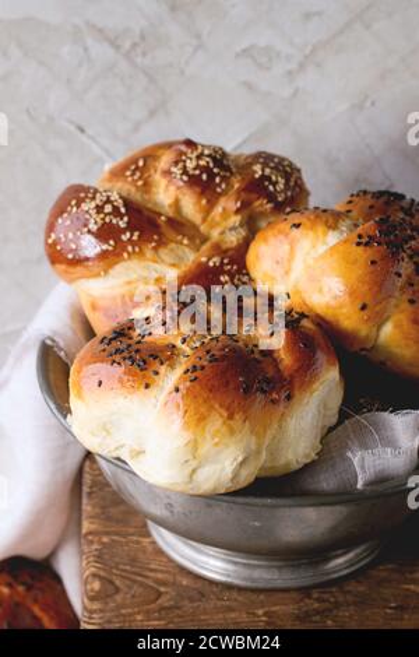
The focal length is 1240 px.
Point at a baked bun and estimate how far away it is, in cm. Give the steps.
Location: (207, 404)
Opposite edges: (73, 404), (341, 399)
Size in the image = sqrt((341 - 73)**2 + (404 - 399)**2) = 268 px
Actual size ~ 12.0 cm
Distance from the camera = focal length * actual size / size in the image = 1240 * 12.0 / 268 = 55.5 cm
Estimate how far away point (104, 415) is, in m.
0.556
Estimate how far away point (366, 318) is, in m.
0.601
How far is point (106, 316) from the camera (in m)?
0.678
